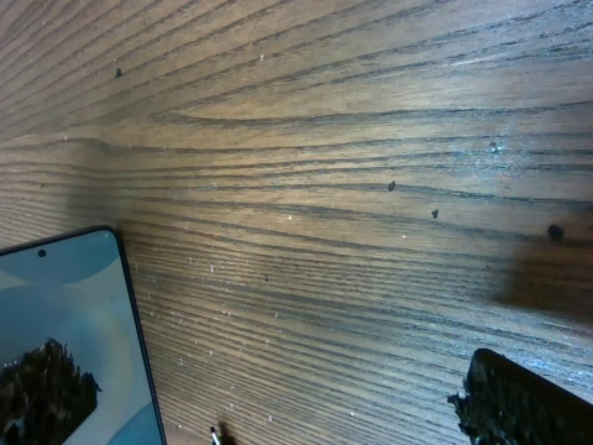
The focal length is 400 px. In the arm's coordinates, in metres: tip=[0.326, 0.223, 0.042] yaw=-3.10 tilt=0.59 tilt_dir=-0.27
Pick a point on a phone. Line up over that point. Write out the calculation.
Phone: pixel (32, 292)
Where the gripper would land: (357, 291)
Error right in the image ≈ -0.123 m
Error up in the image ≈ -0.014 m
Image right, in the arm's axes = (cos(yaw), sin(yaw)) = (cos(-3.10), sin(-3.10)) = (-0.999, -0.042)
Image up, in the arm's axes = (-sin(yaw), cos(yaw)) = (0.042, -0.999)
Move = error right × image right + error up × image up = -0.123 × (-0.999, -0.042) + (-0.014) × (0.042, -0.999) = (0.122, 0.019) m
Goal = tip + move = (0.326, 0.223) + (0.122, 0.019) = (0.448, 0.242) m
Distance to move = √(0.122² + 0.019²) = 0.123 m
Lined up before the move (within 0.02 m)? 0.123 ≥ 0.02, so no
